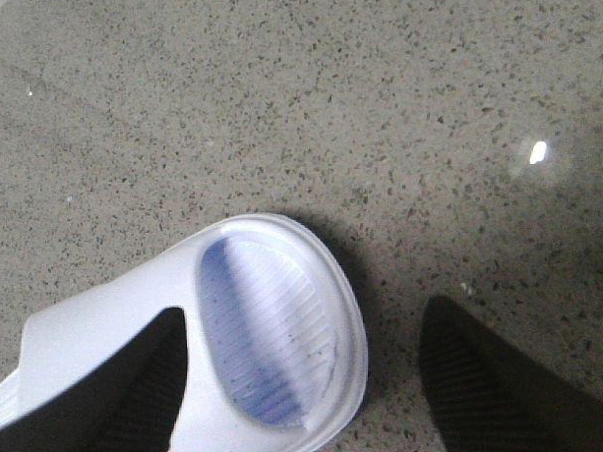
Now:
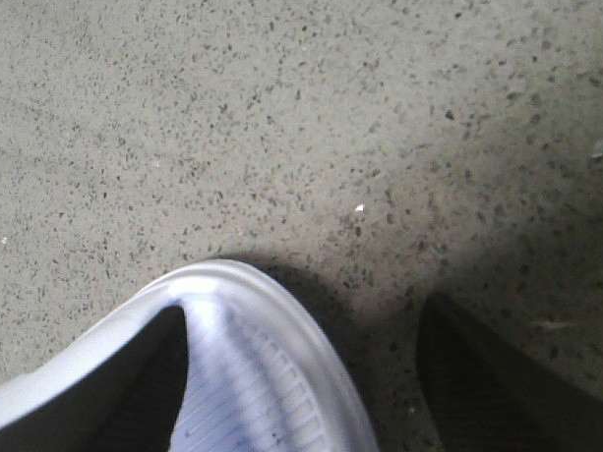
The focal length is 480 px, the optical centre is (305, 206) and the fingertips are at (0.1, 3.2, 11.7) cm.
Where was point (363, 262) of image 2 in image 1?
[367, 222]
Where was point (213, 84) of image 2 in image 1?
[263, 86]
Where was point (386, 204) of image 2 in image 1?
[388, 181]
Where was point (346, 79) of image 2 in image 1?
[368, 89]
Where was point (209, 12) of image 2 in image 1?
[265, 31]
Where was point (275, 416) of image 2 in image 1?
[292, 323]
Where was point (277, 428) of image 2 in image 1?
[293, 331]
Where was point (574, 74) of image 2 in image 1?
[529, 96]
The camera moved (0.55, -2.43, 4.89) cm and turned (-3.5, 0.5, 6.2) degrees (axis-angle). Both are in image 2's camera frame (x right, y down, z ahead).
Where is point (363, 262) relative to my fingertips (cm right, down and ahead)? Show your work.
Same point in image 1: (367, 222)
Lens distortion: small
Without the rotation = (367, 222) rotated by (3.5, -0.5, -6.2) degrees = (363, 186)
Shift in y = 186 - 262 = -76 px
Pixels from centre = 186 - 206 = -20 px
Depth = (focal length * move down - pixels from centre * move ahead) / shift = (480 * (-2.43) - (-20) * 4.89) / (-76) = (-1166.4 - (-97.8)) / (-76) = -1068.6 / (-76) = 14.1 cm
Right of the camera = (x - centre x) * depth / focal length = (363 - 305) * 14.1 / 480 = 1.7 cm
Down from the camera = (y - centre y) * depth / focal length = (262 - 206) * 14.1 / 480 = 1.6 cm
Offset = (right, down, depth) - fingertips = (1.7, 1.6, 14.1) - (0.1, 3.2, 11.7) = (1.6, -1.6, 2.4) cm
Between the fingers? no
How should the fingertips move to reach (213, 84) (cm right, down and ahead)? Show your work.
Same point in image 1: (263, 86)
Lens distortion: small
Without the rotation = (263, 86) rotated by (3.5, -0.5, -6.2) degrees = (243, 60)
Shift in x = 243 - 213 = 30 px
Pixels from centre = 243 - 305 = -62 px
Depth = (focal length * move right - pixels from centre * move ahead) / shift = (480 * 0.55 - (-62) * 4.89) / 30 = (264 - (-303.18)) / 30 = 567.18 / 30 = 18.9 cm
Right of the camera = (x - centre x) * depth / focal length = (213 - 305) * 18.9 / 480 = -3.6 cm
Down from the camera = (y - centre y) * depth / focal length = (84 - 206) * 18.9 / 480 = -4.8 cm
Offset = (right, down, depth) - fingertips = (-3.6, -4.8, 18.9) - (0.1, 3.2, 11.7) = (-3.7, -8.0, 7.2) cm
Between the fingers? no
